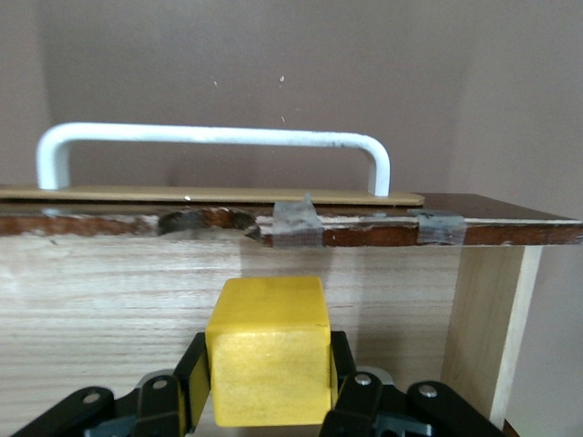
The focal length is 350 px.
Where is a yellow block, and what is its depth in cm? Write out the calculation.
Position in the image: (268, 330)
Edges: (208, 351), (330, 351)
Apparent size = 330 - 208 = 122 px
Physical size ≈ 4.8 cm
Depth = focal length * physical size / apparent size = 350 * 4.8 / 122 = 13.8 cm
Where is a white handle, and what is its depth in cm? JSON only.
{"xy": [53, 147], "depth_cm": 15.6}
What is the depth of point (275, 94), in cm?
29.7
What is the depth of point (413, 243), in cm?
14.5
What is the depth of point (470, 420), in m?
0.093
